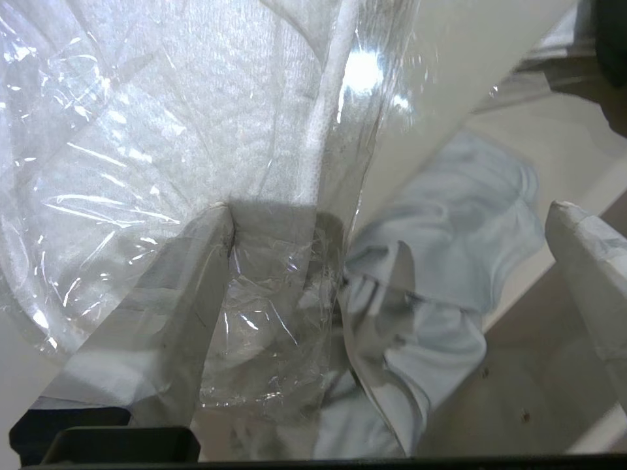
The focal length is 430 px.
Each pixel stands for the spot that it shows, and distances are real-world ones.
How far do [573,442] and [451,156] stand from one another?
0.234m

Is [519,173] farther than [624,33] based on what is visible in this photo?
Yes

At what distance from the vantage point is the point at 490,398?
310mm

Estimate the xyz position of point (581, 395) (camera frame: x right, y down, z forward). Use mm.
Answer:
(168, 101, 249)

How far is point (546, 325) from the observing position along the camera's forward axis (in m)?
0.321

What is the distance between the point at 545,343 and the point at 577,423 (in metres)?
0.079

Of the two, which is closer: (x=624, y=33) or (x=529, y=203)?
(x=624, y=33)

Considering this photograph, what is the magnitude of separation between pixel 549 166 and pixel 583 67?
85 millimetres

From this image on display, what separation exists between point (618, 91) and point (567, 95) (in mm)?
40

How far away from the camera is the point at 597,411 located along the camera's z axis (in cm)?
23.1

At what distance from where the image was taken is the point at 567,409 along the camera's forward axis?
0.250 m

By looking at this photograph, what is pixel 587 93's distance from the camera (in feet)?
1.145

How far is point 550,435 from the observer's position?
9.79 inches

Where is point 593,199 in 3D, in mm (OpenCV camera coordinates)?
(251, -32, 359)

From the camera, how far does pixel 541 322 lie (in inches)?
12.90

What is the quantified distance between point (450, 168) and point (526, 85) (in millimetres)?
97

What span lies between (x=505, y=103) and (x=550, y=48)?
0.057 m

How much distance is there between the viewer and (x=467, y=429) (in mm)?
308

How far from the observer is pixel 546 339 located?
1.019 ft

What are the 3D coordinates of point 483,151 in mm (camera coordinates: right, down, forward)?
(150, -74, 364)
